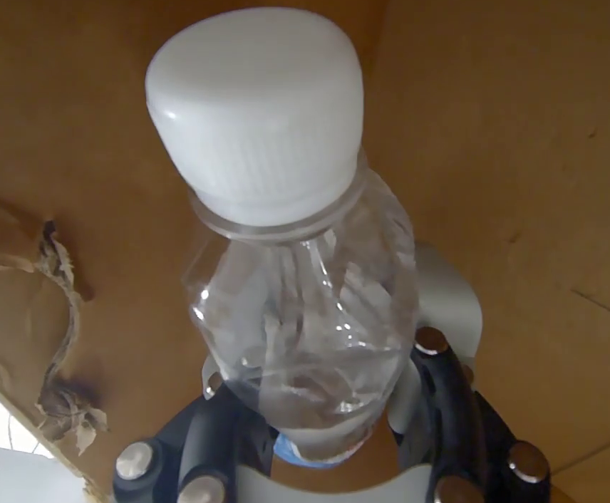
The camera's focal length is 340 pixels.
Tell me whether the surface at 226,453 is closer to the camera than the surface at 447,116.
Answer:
Yes.
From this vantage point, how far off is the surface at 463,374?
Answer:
Approx. 3.0 inches.
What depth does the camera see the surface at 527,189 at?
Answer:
Approx. 4.6 inches.
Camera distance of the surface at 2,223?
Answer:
Approx. 2.9 inches.
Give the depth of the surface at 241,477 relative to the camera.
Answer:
Approx. 2.5 inches.
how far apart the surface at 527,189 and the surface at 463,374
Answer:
Approx. 3.2 inches.
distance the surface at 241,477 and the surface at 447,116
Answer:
Approx. 5.1 inches.
